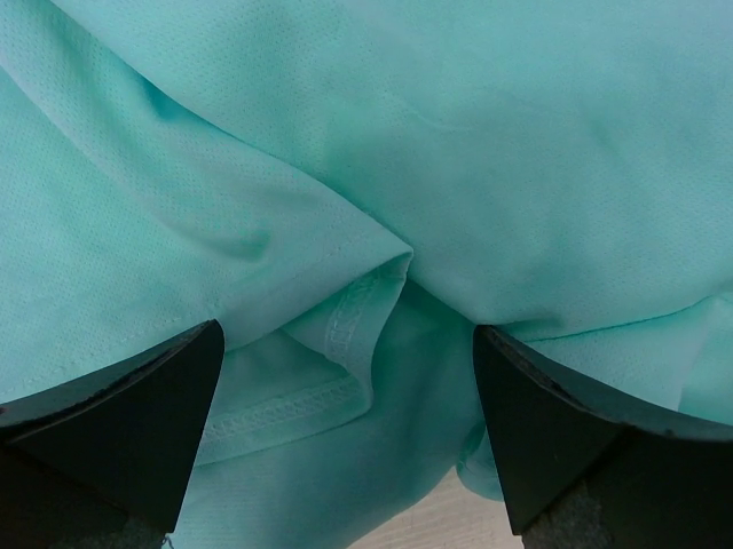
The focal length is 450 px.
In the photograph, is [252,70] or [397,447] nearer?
[252,70]

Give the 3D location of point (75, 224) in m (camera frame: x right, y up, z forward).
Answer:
(-0.096, 0.018, 0.148)

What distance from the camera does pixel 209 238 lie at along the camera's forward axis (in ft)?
0.446

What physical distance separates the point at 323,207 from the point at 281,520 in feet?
0.356

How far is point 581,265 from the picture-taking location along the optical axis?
0.137 meters

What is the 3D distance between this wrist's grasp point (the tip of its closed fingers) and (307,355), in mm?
16

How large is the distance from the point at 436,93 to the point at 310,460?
126 mm

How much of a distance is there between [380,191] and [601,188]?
6.9 centimetres

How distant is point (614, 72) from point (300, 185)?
10.2 cm

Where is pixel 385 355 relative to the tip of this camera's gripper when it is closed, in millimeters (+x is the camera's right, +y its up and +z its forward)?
(12, -9, 4)

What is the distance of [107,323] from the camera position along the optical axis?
150 millimetres

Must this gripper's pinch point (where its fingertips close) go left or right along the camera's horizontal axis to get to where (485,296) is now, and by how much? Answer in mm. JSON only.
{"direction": "right", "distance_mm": 42}

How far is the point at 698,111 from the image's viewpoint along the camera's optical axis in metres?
0.138

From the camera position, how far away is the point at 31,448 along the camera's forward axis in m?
0.064

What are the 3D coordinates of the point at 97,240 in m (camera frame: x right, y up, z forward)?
(-0.088, 0.013, 0.148)

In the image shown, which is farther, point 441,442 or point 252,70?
point 441,442

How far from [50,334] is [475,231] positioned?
0.476ft

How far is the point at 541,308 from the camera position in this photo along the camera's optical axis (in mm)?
138

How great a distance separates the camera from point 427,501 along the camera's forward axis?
184 mm

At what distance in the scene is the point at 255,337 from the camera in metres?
0.144

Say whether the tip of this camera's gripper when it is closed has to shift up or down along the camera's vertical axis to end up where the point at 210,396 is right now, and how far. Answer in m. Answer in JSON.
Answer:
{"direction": "down", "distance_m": 0.018}

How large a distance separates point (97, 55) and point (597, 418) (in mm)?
157

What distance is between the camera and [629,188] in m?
0.138

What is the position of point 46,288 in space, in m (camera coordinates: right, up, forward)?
(-0.107, -0.003, 0.150)
